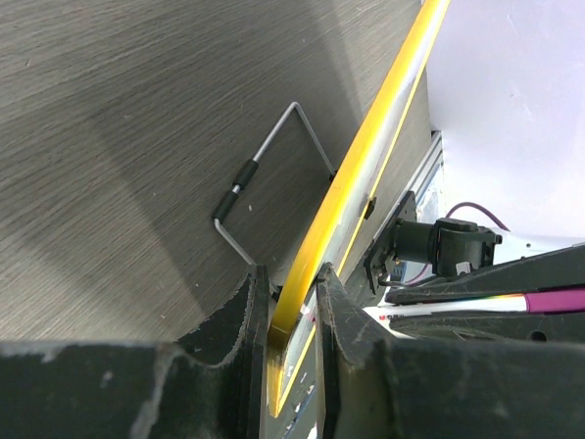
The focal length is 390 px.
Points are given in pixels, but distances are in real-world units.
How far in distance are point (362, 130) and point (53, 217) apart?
0.166 meters

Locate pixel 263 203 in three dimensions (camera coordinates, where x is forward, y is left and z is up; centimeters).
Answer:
(34.1, 2.6, 1.4)

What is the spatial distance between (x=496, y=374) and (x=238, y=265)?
30.0cm

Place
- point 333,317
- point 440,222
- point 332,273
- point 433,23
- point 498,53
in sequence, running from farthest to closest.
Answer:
point 498,53 → point 440,222 → point 433,23 → point 332,273 → point 333,317

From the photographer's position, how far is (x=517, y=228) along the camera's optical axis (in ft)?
2.658

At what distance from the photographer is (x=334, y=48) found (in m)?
0.411

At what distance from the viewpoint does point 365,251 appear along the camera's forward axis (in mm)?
540

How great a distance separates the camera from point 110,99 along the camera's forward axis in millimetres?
220

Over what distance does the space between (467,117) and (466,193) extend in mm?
175

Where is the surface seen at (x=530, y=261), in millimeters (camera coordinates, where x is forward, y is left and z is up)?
(230, -145, -25)

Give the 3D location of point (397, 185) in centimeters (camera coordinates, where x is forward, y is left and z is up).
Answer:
(61.2, -16.7, 5.4)

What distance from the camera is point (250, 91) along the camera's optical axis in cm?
31.3

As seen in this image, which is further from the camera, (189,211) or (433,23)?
(189,211)

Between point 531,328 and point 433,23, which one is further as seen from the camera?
point 531,328

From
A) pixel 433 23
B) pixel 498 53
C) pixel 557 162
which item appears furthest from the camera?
pixel 557 162

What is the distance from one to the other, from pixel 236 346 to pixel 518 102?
0.754 m

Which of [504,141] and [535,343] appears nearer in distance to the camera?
[535,343]

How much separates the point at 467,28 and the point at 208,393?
2.452 ft

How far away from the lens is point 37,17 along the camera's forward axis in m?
0.187

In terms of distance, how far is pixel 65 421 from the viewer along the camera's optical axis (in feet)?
0.098

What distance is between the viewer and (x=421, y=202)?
71.4 cm

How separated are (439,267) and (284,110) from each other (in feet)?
1.107

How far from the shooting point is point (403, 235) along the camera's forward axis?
58.7cm
